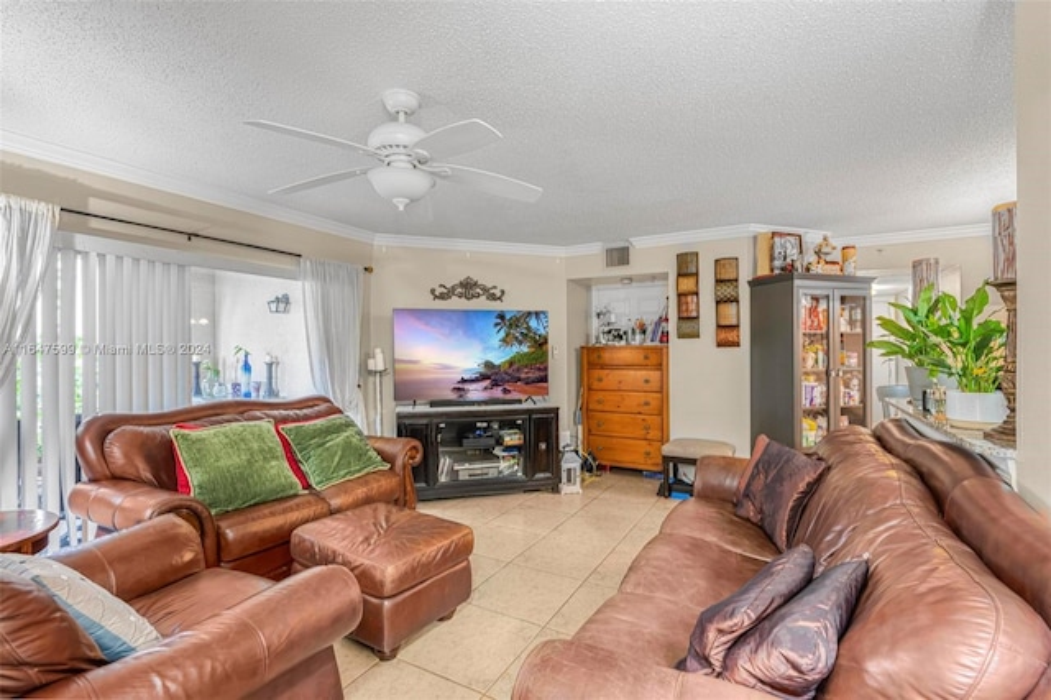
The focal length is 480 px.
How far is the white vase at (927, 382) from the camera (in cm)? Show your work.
Edge pixels: (907, 386), (956, 386)
Physical size ≈ 22.0 cm
Apparent size = 956 − 907 = 49 px
Distance = focal length × physical size / apparent size = 480 × 22.0 / 49 = 215.5 cm
